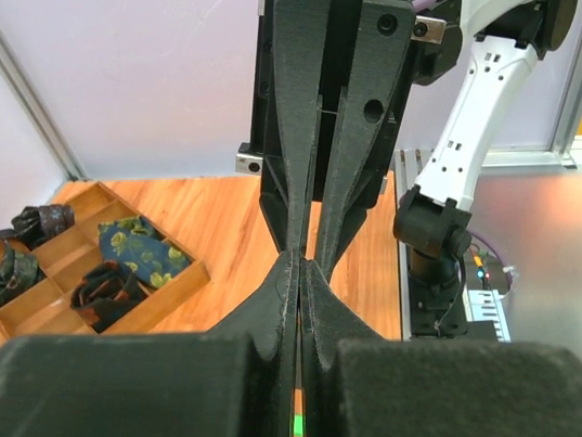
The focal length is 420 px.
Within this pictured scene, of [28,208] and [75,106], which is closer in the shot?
[28,208]

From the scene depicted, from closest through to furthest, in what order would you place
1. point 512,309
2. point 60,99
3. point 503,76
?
point 503,76, point 512,309, point 60,99

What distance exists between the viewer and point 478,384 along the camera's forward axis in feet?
0.106

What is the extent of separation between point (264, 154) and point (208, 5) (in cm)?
61.3

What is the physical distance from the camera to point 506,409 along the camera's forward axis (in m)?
0.031

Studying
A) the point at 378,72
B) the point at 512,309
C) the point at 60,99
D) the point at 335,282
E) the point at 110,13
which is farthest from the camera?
the point at 60,99

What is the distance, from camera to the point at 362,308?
58.5 centimetres

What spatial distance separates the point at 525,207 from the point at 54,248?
786mm

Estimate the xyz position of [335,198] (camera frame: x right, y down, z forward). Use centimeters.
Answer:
(1.7, -0.7, 16.1)

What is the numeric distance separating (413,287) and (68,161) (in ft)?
2.606

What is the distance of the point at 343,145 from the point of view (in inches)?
6.37

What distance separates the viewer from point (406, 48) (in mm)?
160

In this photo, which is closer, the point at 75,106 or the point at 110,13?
the point at 110,13

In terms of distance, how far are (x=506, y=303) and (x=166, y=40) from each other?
68.9 centimetres

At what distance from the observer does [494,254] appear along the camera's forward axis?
2.006 feet

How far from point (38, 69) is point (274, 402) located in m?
0.960

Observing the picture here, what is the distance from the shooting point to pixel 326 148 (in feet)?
0.617

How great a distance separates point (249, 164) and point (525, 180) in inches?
26.04

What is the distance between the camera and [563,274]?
1.883ft

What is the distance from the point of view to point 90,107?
86.1cm

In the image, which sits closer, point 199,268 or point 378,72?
point 378,72

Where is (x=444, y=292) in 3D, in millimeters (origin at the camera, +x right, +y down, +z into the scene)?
(209, 100, 570)

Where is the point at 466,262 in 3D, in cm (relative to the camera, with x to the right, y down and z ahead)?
(25.6, 6.5, 61.2)
